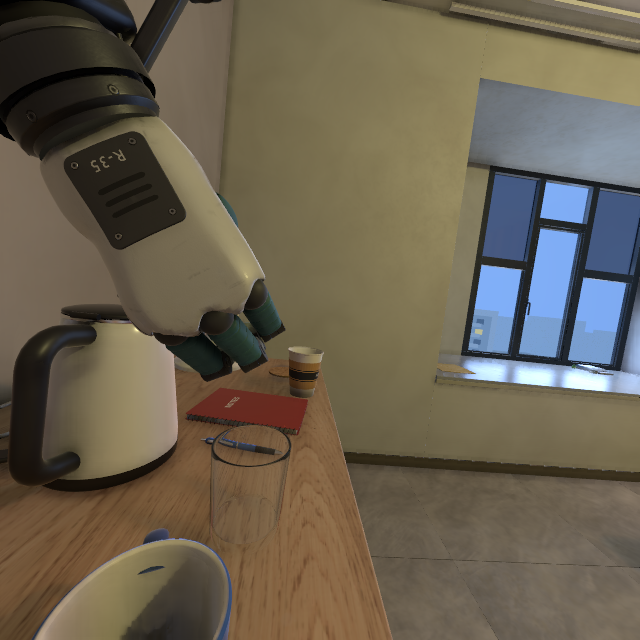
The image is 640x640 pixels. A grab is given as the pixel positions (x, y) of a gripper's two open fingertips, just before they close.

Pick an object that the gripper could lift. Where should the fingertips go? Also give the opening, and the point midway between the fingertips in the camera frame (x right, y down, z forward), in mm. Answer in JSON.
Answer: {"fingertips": [[203, 471], [292, 470]], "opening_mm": 90, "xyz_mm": [-73, 156, 287]}

